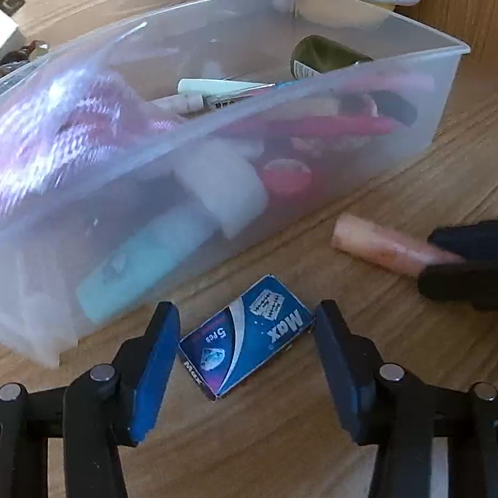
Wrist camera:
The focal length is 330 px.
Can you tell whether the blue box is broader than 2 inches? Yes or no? No
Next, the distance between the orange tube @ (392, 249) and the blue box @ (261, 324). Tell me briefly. Roughly 2.4 inches.
